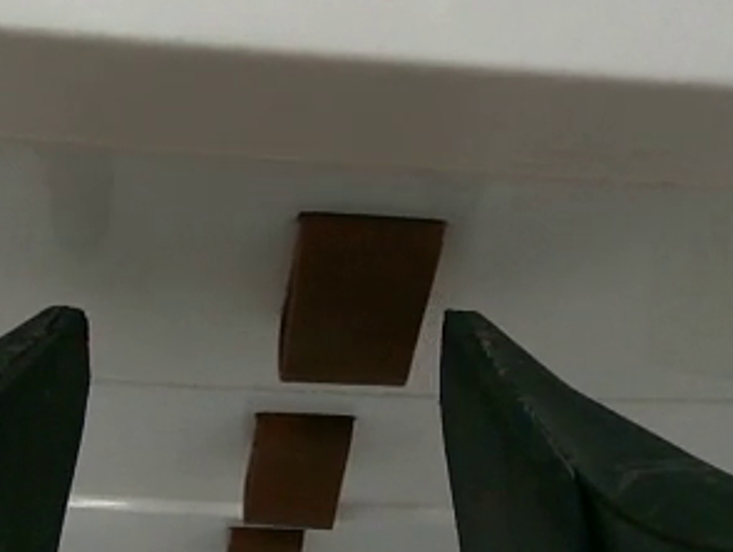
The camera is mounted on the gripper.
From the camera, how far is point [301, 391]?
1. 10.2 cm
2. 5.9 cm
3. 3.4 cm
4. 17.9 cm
4.

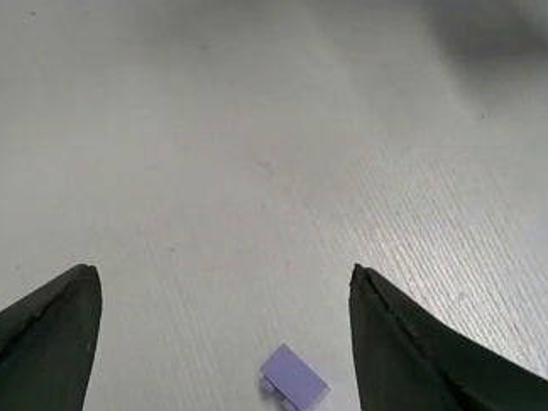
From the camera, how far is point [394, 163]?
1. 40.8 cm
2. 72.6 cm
1.

